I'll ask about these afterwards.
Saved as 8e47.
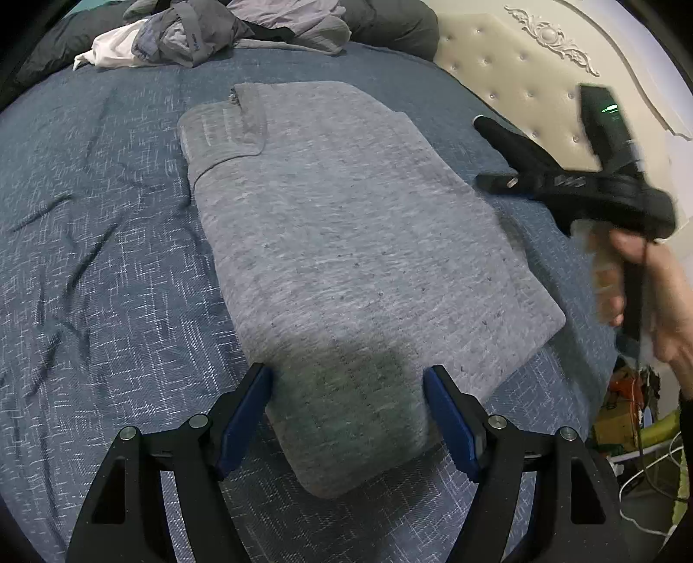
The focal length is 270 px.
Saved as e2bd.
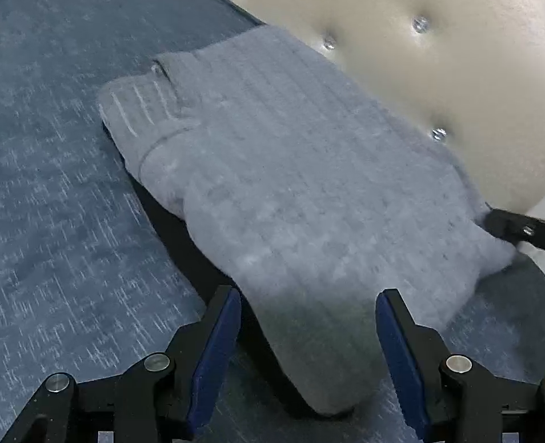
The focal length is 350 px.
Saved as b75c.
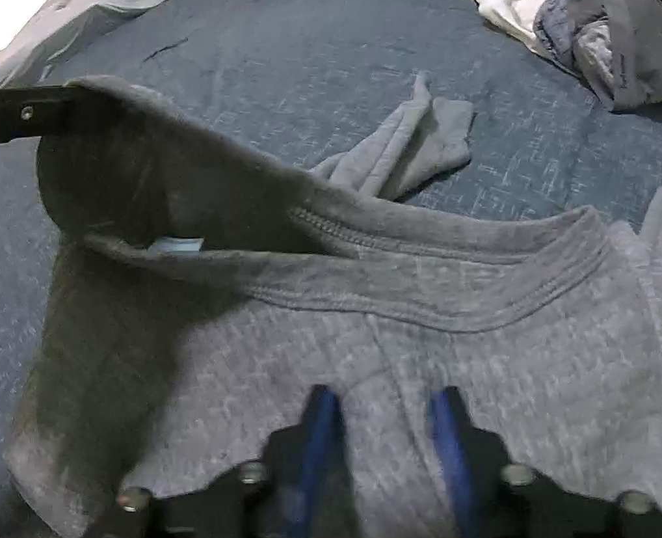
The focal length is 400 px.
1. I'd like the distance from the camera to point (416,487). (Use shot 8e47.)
Roughly 11.9 centimetres from the viewpoint.
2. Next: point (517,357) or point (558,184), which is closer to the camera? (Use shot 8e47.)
Point (558,184) sits closer.
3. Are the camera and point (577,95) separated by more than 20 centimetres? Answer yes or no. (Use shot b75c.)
Yes.
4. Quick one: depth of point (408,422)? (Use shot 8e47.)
10.4 centimetres, roughly.
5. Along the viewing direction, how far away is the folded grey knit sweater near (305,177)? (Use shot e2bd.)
Maybe 21.6 centimetres.
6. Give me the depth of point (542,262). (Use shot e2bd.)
Estimated at 37.6 centimetres.
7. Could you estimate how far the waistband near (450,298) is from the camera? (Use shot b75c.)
13.7 centimetres.
